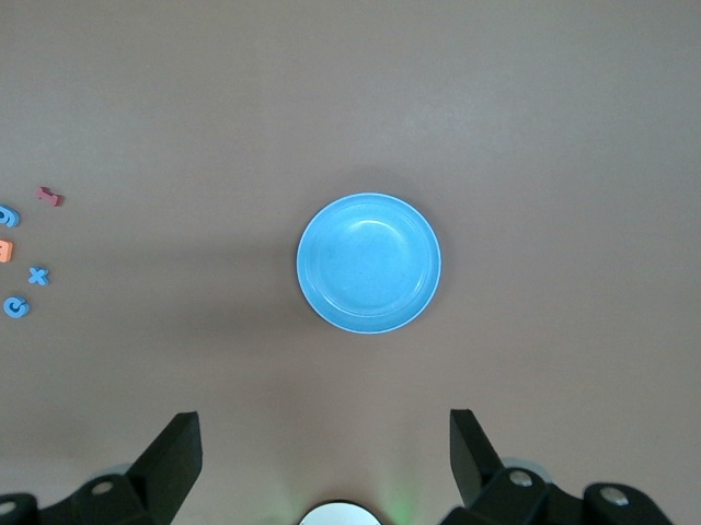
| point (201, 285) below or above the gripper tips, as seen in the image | above |
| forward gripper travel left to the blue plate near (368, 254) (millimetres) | 443 |
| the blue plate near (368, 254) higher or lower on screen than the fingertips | higher |
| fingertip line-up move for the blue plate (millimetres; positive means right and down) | [+37, -23] |
